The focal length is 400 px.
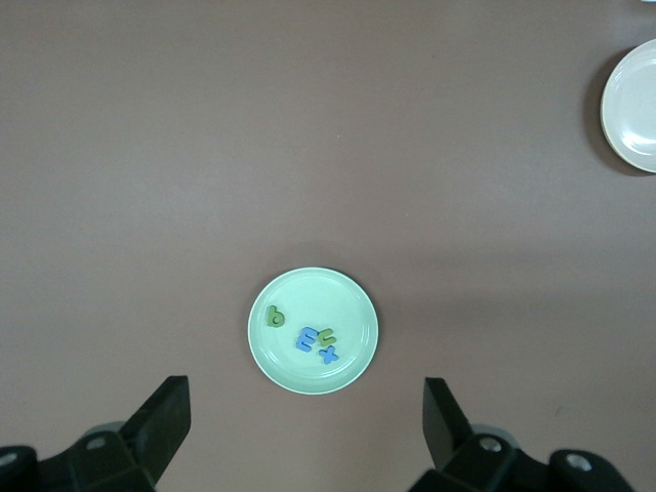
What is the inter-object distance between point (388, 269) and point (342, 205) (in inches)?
4.87

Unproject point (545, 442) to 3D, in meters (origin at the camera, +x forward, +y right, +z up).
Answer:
(0.651, 0.355, -0.318)

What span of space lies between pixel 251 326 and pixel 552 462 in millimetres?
548

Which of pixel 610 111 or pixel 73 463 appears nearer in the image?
pixel 73 463

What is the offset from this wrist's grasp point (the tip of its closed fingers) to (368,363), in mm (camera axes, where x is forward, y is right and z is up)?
(446, 67, -111)

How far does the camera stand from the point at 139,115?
0.609 meters

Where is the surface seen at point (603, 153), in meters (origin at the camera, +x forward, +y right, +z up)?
(0.619, 0.427, 0.153)

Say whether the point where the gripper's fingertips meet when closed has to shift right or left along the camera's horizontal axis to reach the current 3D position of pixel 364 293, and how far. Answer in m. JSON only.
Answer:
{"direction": "right", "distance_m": 0.060}

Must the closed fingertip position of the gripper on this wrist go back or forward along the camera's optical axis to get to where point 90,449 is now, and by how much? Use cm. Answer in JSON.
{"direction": "back", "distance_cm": 6.3}

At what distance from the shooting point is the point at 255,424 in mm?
647

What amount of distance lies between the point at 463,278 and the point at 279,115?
385 millimetres

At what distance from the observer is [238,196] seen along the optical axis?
0.619m

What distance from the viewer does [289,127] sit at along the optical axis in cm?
61.2

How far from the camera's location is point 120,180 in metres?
0.616

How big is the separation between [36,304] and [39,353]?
0.079 m

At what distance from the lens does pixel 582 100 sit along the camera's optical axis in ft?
2.010

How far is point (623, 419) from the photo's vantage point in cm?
65.0

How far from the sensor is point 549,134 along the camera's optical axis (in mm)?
616

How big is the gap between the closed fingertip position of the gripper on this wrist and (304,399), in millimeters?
513

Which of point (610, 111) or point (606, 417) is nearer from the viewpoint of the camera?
point (610, 111)

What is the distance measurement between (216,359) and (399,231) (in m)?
0.357

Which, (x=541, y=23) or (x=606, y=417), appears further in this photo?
(x=606, y=417)

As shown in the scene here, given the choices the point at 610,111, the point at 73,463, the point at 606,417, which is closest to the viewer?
the point at 73,463

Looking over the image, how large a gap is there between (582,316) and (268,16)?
2.242ft

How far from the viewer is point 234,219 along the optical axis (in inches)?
24.47

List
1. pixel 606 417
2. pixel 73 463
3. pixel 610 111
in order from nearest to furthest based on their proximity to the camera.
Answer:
pixel 73 463
pixel 610 111
pixel 606 417

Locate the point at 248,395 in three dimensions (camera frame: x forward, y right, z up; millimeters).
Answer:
(643, -134, -235)
